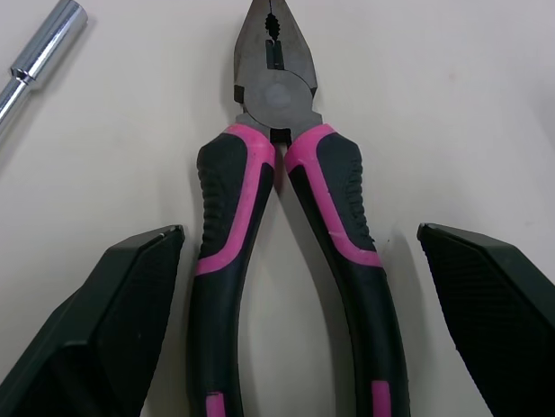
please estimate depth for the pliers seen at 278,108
10.4 cm
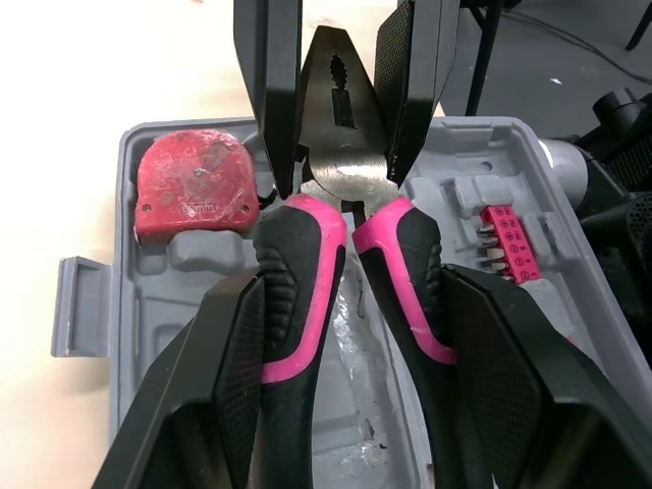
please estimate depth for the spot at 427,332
8.6 cm
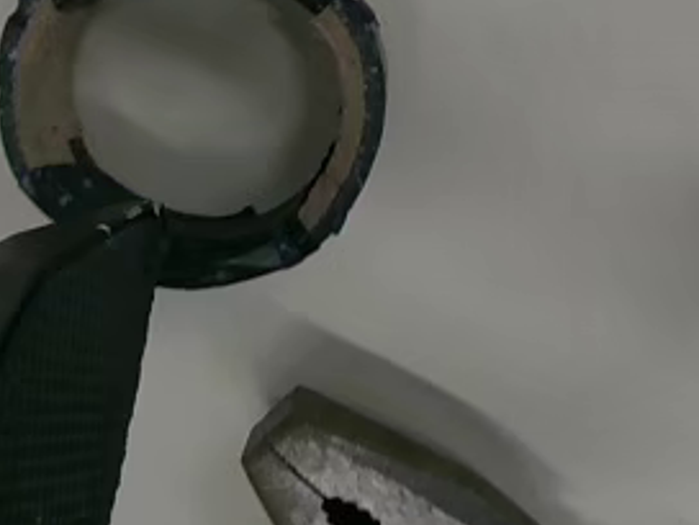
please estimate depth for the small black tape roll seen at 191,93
12.2 cm
